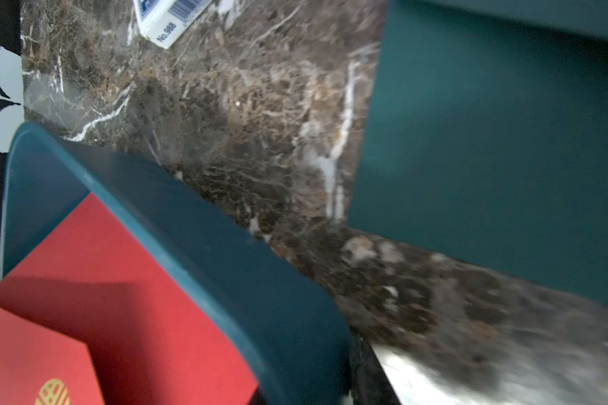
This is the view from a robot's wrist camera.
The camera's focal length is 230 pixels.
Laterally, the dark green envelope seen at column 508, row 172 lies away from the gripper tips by 69 mm right.
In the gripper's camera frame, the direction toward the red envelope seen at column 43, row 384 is down.
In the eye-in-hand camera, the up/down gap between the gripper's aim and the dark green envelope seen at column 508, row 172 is 63 mm up.
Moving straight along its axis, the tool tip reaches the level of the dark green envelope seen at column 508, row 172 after 22 mm.
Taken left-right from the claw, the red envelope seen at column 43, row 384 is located 132 mm left.
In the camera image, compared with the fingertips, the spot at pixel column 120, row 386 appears lower.
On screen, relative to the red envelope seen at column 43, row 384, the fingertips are higher.
